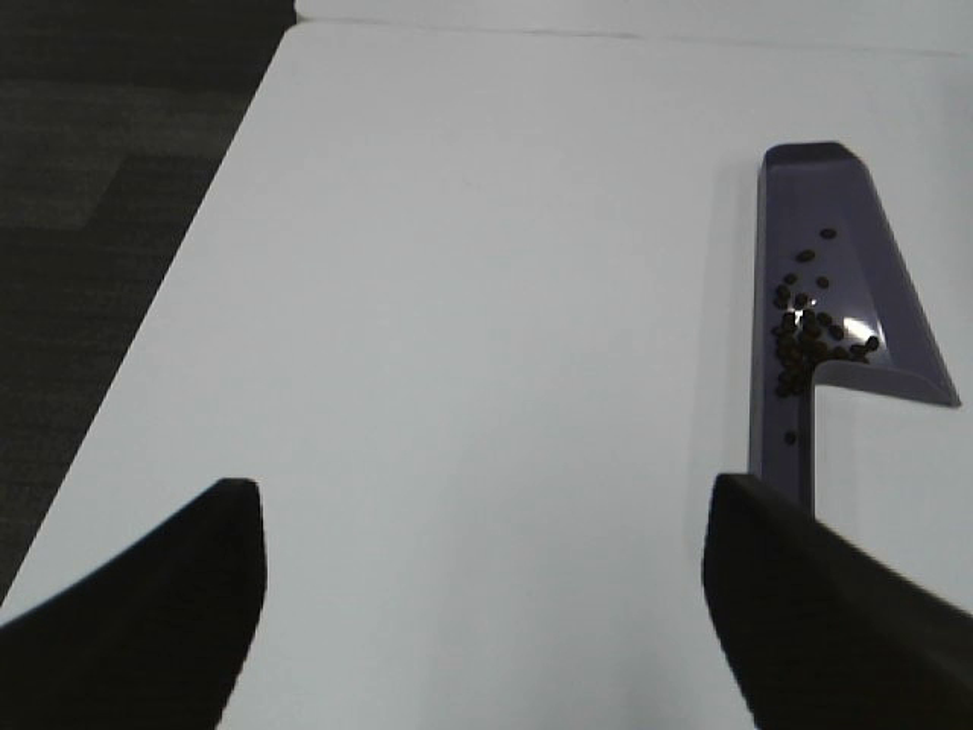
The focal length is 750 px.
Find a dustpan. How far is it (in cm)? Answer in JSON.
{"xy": [852, 289], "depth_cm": 47.7}
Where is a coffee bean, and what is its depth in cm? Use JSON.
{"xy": [803, 338], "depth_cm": 45.3}
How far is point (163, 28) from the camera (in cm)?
197.5
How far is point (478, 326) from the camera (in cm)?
46.6
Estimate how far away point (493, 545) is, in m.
0.38
